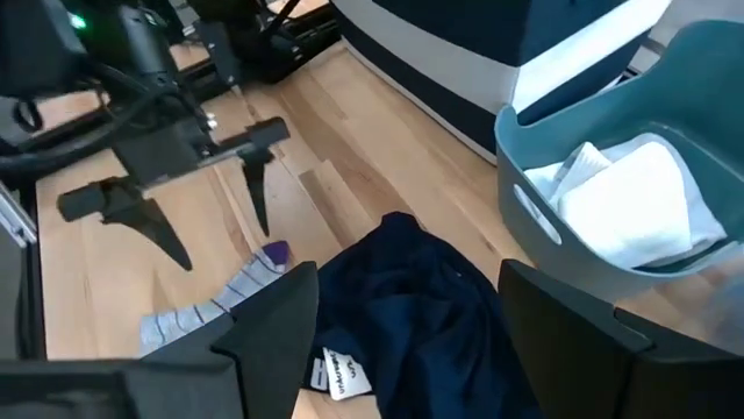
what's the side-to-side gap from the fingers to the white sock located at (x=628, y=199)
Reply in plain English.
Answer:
21.3 cm right to line up with the white sock located at (x=628, y=199).
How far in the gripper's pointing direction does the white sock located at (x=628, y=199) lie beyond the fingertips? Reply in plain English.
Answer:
Close to 21.9 cm.
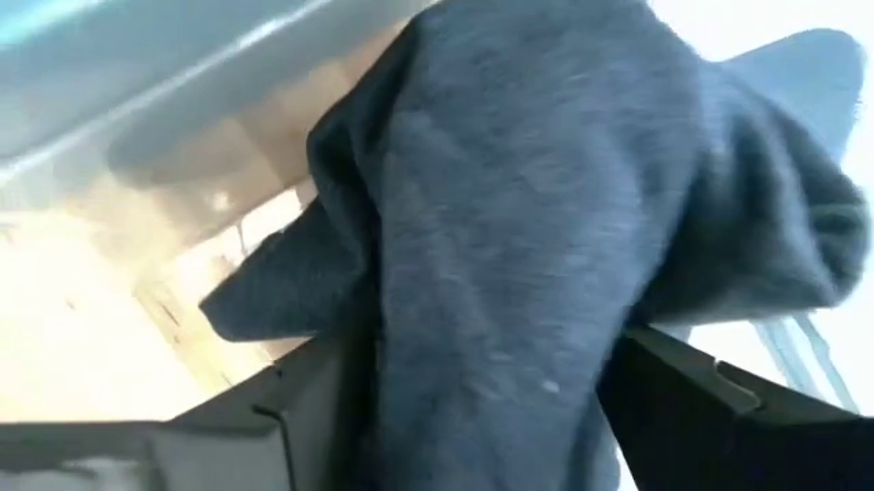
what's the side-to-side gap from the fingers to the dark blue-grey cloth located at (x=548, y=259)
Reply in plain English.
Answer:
0.7 cm right to line up with the dark blue-grey cloth located at (x=548, y=259).
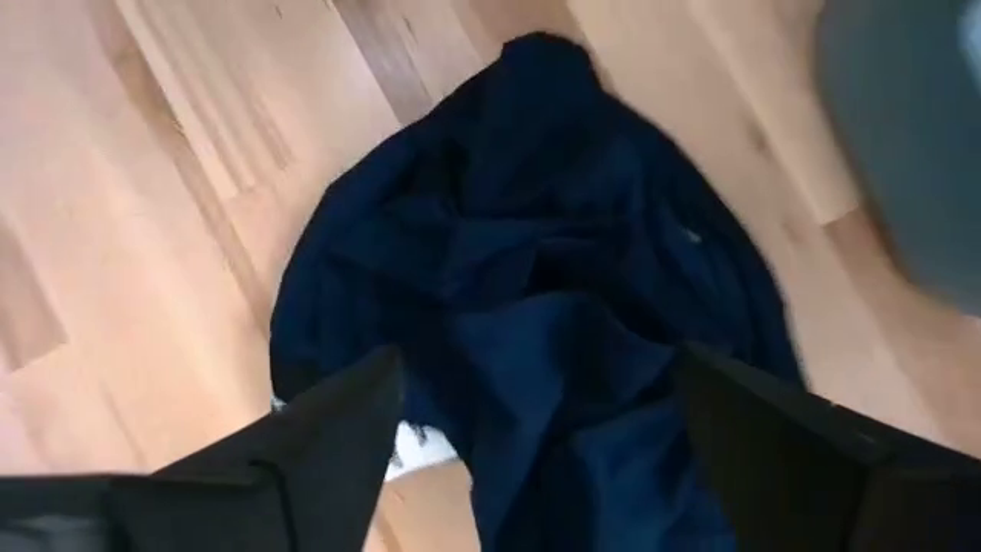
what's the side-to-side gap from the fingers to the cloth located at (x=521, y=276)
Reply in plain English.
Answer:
0.3 cm left to line up with the cloth.
